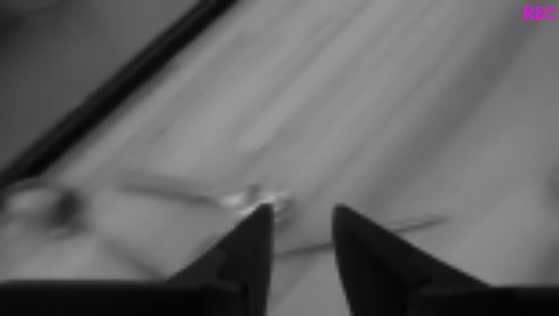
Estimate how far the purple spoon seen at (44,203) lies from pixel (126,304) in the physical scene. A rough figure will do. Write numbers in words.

Twenty-eight centimetres

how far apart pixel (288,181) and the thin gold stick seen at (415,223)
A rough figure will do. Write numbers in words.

Ten centimetres

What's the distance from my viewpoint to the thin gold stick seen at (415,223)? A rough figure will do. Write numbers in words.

Twenty-two centimetres

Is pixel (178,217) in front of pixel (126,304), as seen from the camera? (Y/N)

N

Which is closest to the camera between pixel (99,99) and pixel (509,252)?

Pixel (509,252)

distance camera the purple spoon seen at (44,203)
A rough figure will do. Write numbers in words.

Twenty-six centimetres

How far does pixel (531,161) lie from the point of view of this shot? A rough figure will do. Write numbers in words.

Twenty-two centimetres

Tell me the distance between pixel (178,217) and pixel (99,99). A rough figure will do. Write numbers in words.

Fifteen centimetres

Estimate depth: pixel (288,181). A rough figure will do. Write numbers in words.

Twenty-five centimetres

